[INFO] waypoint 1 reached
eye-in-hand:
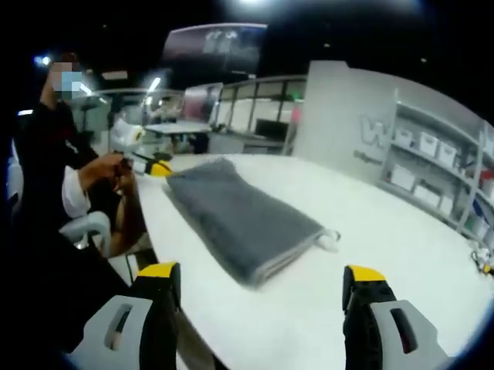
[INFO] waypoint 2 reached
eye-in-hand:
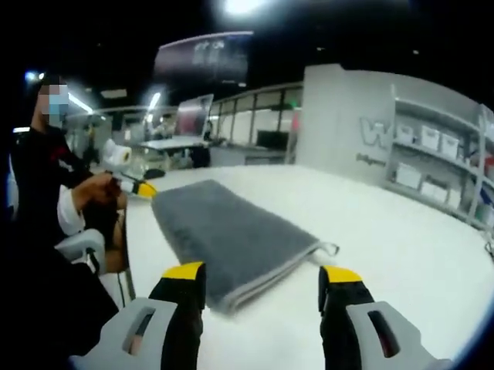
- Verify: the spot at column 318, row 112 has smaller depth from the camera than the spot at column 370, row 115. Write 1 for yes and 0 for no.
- 0
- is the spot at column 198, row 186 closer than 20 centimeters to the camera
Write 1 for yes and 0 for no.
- 0
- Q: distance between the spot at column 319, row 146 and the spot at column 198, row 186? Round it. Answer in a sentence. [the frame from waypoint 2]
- The estimated distance from the spot at column 198, row 186 to the spot at column 319, row 146 is 283 centimeters.
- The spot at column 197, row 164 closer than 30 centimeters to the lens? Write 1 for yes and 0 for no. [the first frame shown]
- 0
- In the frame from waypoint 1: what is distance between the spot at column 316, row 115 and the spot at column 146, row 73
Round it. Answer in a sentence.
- A string stretched from the spot at column 316, row 115 to the spot at column 146, row 73 would measure 485 centimeters.
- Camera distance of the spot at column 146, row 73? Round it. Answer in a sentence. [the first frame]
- Seen from the camera, the spot at column 146, row 73 lies at a depth of 301 centimeters.
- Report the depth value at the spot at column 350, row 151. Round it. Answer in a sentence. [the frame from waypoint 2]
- Along the camera's viewing axis, the spot at column 350, row 151 is 243 centimeters out.
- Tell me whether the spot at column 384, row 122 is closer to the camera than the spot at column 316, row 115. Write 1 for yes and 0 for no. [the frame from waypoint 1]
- 1
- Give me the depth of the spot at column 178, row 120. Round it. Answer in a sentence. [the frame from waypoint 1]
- The spot at column 178, row 120 has a depth from the camera of 86 centimeters.
